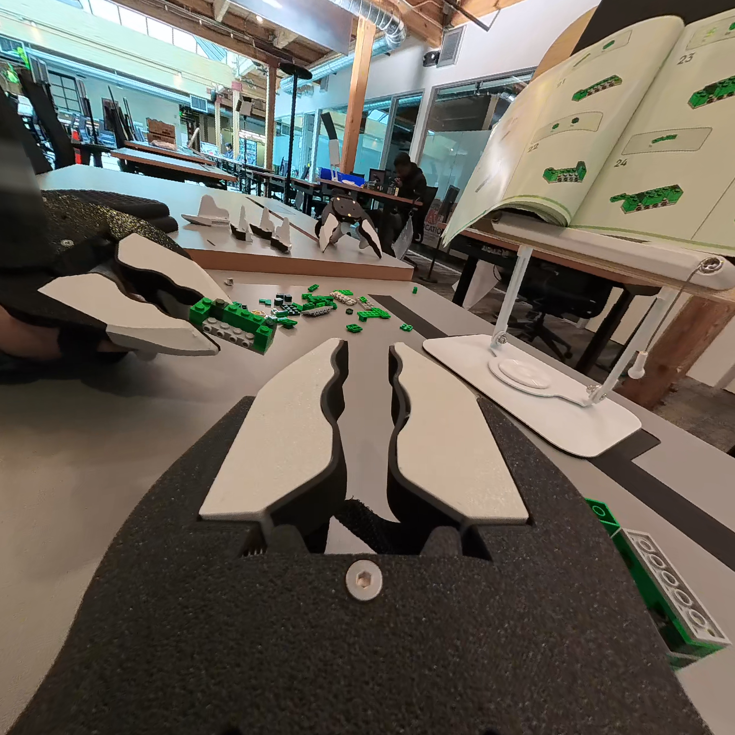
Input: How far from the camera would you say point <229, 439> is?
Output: 3.1in, roughly.
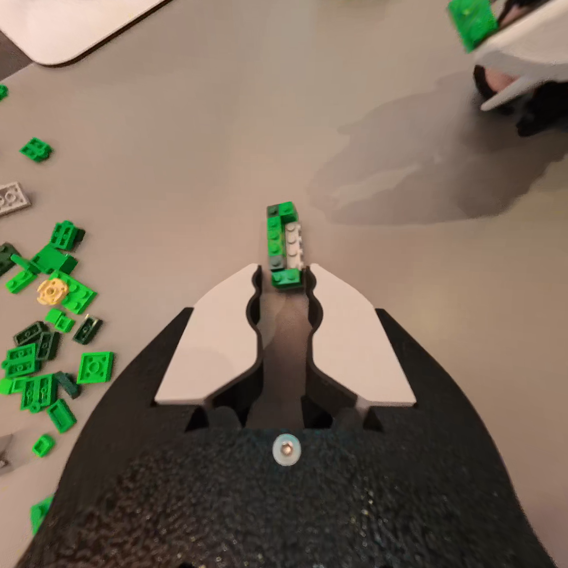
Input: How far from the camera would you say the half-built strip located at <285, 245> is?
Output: 5.6in, roughly.
